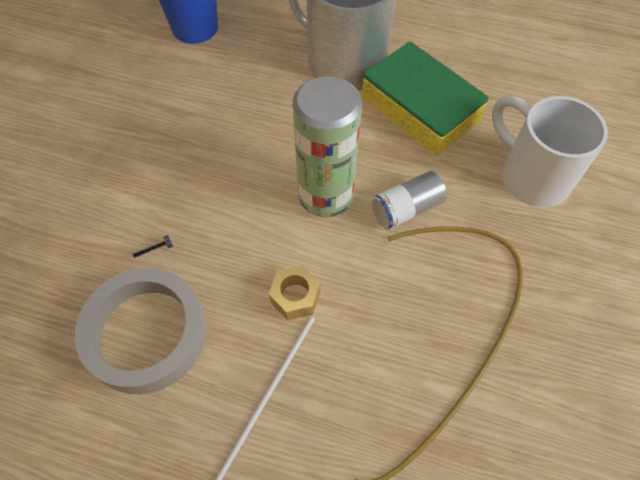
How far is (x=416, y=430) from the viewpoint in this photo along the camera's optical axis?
17.25 inches

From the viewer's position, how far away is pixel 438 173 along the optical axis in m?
0.56

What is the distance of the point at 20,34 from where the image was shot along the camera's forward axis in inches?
25.62

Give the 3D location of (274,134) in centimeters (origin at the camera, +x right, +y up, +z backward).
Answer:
(-4.7, 10.8, -57.9)

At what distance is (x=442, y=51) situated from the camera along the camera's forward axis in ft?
2.09

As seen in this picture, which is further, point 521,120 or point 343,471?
point 521,120

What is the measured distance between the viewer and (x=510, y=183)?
1.761 ft

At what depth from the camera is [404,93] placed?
55.8 centimetres

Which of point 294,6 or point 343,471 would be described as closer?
point 343,471

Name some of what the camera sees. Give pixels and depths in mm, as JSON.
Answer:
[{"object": "can", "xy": [326, 144], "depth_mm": 431}, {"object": "battery", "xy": [409, 199], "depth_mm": 503}]

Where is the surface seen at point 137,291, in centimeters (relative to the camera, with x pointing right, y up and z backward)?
(-15.8, -4.5, -48.8)

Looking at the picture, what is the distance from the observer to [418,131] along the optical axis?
0.56 m

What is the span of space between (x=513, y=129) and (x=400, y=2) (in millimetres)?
220

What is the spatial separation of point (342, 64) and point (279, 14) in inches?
5.72

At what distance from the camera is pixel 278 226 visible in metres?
0.53

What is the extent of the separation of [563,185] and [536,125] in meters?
0.07

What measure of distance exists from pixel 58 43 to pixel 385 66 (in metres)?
0.37

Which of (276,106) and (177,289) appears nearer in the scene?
(177,289)
